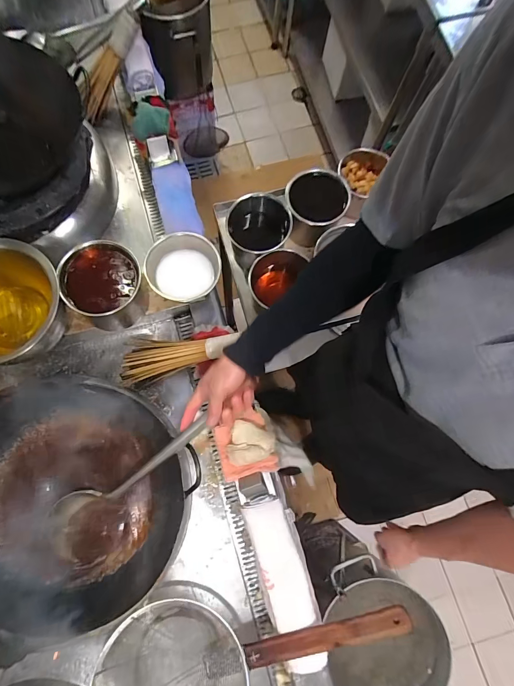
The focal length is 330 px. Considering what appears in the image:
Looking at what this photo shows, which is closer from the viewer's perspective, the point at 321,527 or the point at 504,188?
the point at 504,188

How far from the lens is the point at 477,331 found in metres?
0.27

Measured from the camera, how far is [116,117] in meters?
1.06

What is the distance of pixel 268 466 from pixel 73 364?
1.759ft

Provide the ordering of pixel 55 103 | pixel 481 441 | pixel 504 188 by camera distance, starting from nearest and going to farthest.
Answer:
pixel 504 188
pixel 481 441
pixel 55 103

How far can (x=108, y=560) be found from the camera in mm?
567

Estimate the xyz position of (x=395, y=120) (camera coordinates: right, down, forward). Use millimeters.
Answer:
(477, -764, 1287)

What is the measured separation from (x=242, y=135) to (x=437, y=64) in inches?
40.31

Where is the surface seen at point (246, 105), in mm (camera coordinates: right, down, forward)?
(-76, -1252, 1915)

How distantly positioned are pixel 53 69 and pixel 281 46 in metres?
1.59

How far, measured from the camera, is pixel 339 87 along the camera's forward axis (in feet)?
5.31

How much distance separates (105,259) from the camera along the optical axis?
713mm

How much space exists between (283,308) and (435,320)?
268 mm

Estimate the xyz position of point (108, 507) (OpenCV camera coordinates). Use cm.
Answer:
(-29.9, 33.3, 59.8)

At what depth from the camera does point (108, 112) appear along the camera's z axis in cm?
103.4

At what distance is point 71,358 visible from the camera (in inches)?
30.98

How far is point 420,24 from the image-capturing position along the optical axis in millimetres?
1506

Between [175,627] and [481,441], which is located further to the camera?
[175,627]

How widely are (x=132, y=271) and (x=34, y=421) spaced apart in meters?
0.37

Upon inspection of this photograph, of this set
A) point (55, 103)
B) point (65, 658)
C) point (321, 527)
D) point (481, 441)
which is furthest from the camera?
point (321, 527)

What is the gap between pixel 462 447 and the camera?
1.028ft

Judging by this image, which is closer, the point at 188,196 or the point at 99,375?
the point at 99,375

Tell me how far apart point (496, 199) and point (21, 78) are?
1.10 m
